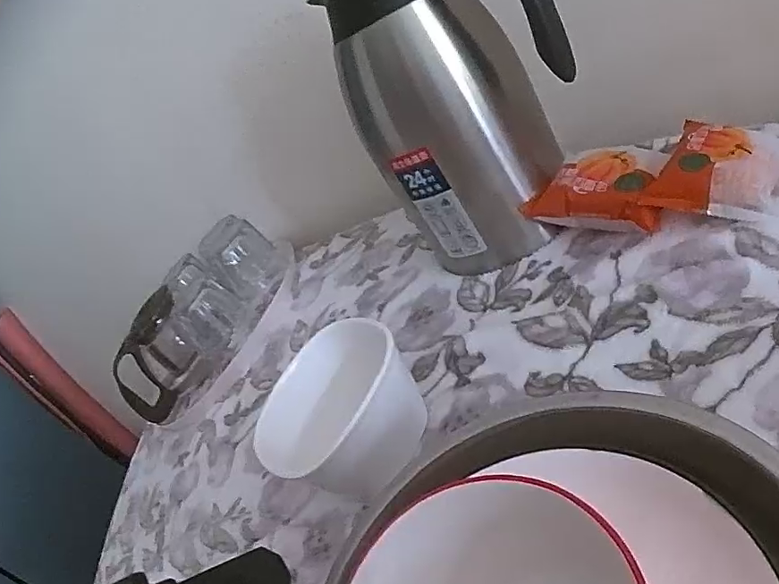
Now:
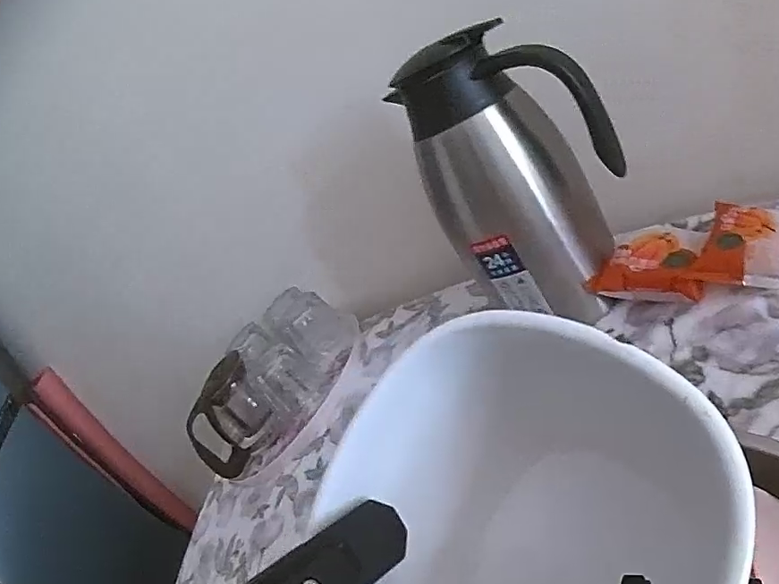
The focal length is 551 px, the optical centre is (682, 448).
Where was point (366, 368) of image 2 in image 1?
[295, 300]
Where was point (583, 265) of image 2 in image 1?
[521, 183]
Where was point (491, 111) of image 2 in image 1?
[419, 5]
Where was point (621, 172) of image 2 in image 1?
[569, 76]
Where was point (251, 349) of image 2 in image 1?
[185, 281]
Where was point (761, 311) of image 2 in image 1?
[727, 247]
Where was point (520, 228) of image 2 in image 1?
[448, 139]
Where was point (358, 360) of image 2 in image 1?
[288, 293]
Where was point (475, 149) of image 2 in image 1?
[399, 50]
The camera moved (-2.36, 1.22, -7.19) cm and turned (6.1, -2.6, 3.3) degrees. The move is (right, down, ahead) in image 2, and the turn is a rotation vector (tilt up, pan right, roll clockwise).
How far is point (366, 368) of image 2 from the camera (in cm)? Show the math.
Same point in image 1: (295, 300)
Lens distortion: too large to triangulate
Estimated depth ≈ 55.9 cm
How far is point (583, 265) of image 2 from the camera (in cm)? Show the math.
Same point in image 1: (521, 183)
Lens distortion: too large to triangulate
Estimated depth ≈ 43.1 cm
